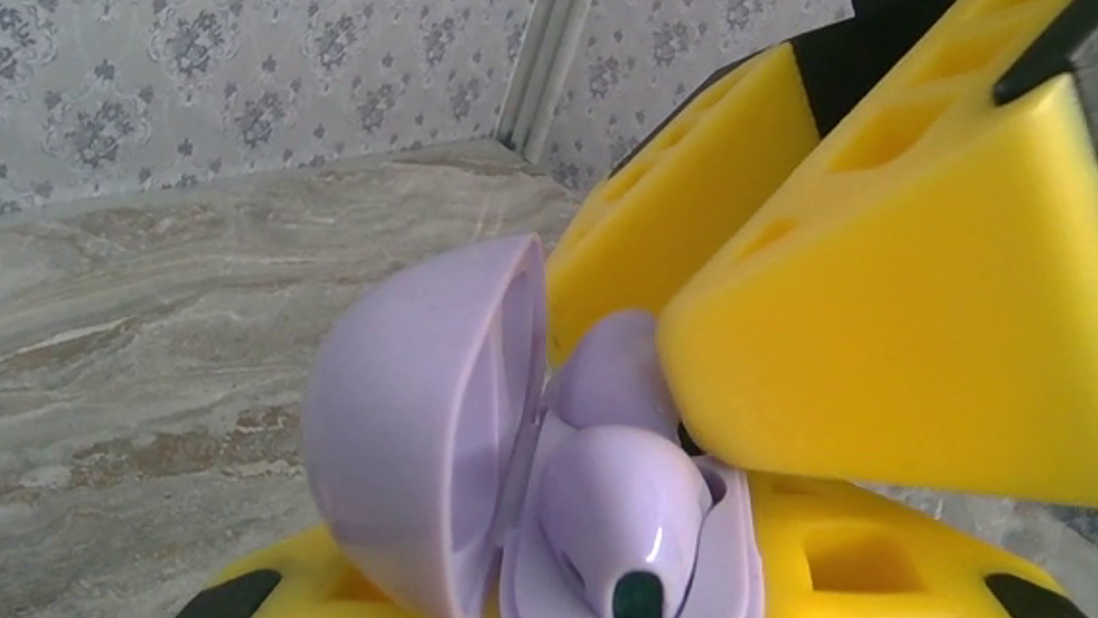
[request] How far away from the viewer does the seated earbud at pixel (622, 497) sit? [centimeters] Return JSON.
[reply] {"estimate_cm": 5.7}
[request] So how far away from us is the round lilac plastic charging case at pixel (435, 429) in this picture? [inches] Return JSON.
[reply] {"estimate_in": 2.1}
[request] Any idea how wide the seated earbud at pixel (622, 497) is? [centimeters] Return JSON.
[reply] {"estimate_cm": 1.3}
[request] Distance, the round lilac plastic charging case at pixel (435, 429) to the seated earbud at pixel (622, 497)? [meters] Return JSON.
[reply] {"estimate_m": 0.015}
